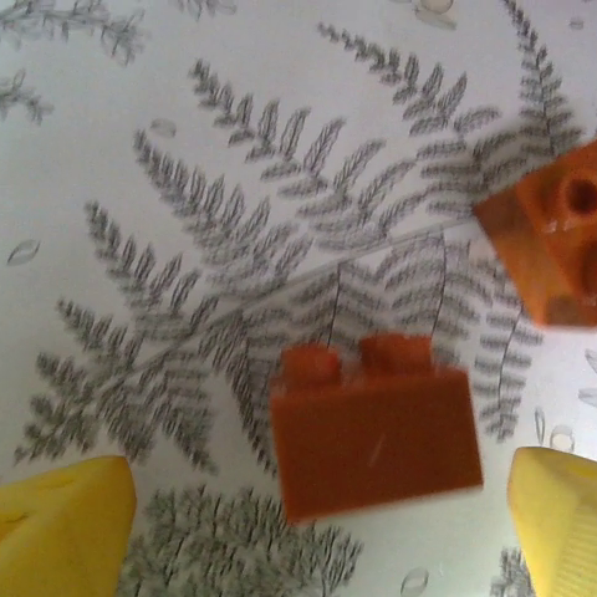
Q1. How much must you move, and which ways, to put your fingers on the orange-brown brick at (376, 429)?
A: right 0.008 meters, up 0.022 meters and back 0.012 meters B: right 0.008 meters, down 0.022 meters and back 0.012 meters
A1. A: right 0.008 meters, up 0.022 meters and back 0.012 meters

